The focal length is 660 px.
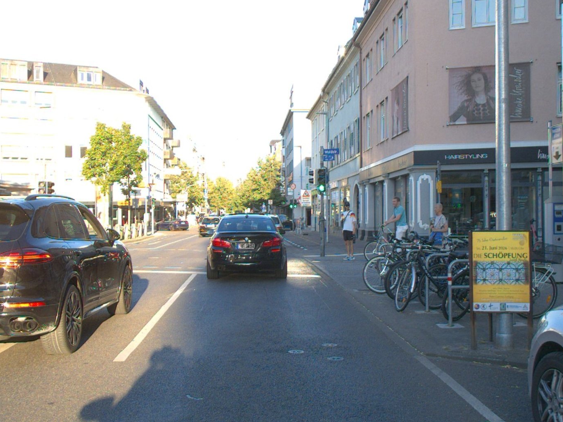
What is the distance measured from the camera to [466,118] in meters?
25.7

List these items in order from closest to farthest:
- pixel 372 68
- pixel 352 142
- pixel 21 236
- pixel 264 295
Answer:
1. pixel 21 236
2. pixel 264 295
3. pixel 372 68
4. pixel 352 142

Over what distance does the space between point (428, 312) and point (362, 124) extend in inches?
1138

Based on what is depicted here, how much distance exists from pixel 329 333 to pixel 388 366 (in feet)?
6.05

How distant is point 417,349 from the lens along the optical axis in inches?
299

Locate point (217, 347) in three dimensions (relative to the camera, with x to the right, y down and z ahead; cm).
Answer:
(-73, 148, 759)

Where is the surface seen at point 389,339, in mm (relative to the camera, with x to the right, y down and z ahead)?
(1323, 1494, 8124)

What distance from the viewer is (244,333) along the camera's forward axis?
845 cm

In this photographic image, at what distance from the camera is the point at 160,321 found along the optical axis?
9.41 metres

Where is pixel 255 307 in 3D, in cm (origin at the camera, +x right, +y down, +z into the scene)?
(-42, 149, 1073)

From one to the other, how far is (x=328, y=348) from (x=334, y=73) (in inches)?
1623

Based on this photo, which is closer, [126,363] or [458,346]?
[126,363]

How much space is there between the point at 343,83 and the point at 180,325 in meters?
38.0

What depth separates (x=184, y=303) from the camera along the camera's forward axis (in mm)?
11216

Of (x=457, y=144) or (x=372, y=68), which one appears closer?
(x=457, y=144)

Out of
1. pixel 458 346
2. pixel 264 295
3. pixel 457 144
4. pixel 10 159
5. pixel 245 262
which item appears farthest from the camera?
pixel 10 159

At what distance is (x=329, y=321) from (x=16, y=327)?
473 cm

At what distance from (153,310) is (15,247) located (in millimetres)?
4370

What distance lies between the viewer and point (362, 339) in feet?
26.6

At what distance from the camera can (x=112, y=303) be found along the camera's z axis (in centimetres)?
918

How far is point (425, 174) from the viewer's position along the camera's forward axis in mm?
26129

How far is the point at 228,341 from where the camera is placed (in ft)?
25.9

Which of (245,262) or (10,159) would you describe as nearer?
(245,262)
